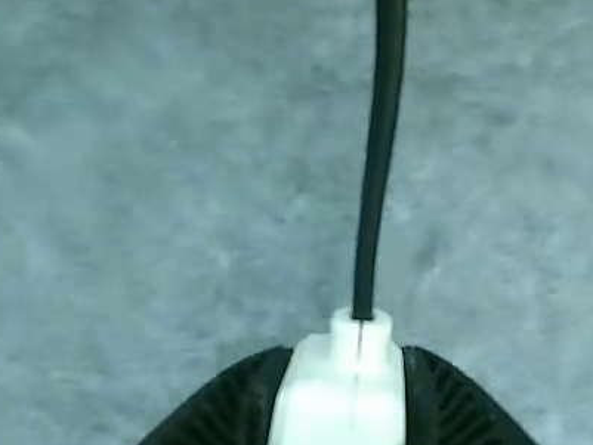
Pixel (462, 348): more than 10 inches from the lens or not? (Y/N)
N.
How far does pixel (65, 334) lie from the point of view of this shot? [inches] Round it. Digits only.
6
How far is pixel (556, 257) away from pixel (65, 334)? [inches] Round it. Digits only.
4
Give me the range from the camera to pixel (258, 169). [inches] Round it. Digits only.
5
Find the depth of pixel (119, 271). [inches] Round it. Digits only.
6
